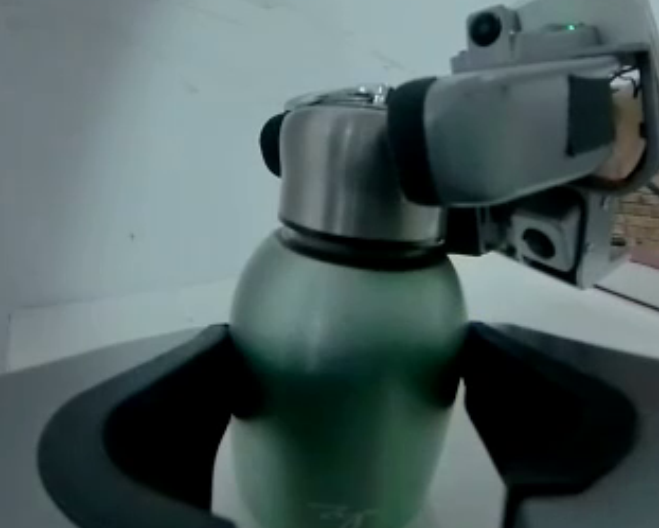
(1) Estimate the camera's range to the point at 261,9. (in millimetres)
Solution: About 246 millimetres
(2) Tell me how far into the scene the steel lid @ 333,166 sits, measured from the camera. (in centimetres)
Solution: About 8.2 centimetres
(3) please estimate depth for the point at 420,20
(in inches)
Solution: About 17.3 inches
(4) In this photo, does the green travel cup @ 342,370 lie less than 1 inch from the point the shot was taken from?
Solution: No
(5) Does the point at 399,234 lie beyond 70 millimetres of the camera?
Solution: Yes
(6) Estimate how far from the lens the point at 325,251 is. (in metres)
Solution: About 0.093 metres
